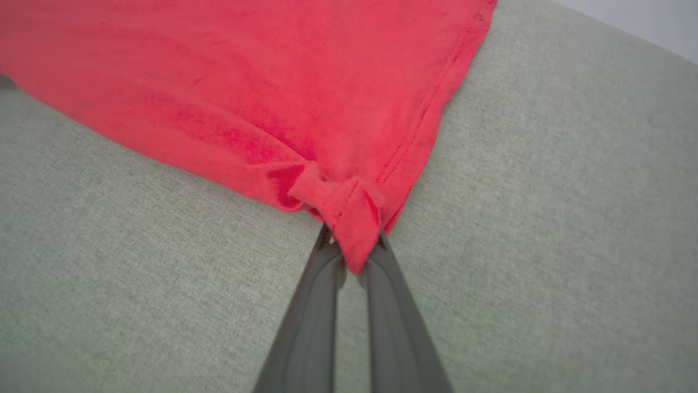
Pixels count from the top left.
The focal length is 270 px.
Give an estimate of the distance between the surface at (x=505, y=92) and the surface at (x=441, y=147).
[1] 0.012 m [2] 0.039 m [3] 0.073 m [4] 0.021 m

3

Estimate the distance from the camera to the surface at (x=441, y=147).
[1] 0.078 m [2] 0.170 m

2

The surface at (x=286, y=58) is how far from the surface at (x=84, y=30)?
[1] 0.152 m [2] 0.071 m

1

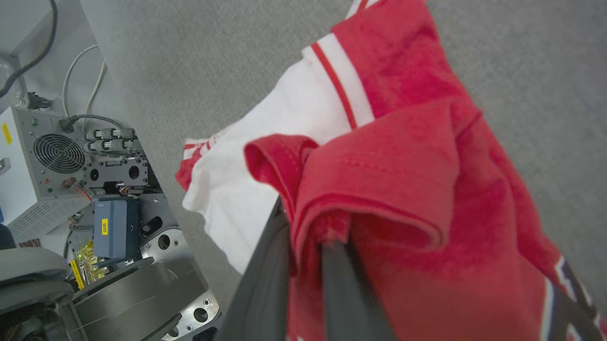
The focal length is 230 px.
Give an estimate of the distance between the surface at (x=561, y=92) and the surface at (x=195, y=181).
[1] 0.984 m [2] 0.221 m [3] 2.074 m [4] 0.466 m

2

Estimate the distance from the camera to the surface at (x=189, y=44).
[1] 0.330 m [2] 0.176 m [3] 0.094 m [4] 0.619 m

2

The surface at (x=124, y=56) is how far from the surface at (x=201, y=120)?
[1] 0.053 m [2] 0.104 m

2

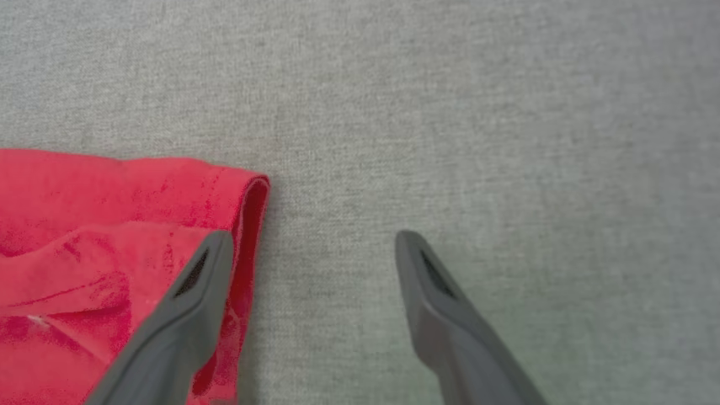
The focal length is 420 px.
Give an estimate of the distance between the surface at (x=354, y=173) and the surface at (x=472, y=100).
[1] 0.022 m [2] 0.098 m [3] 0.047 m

3

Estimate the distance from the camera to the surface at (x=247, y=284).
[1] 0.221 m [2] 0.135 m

2

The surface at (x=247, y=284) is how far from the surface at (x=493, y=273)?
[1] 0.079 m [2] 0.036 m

1

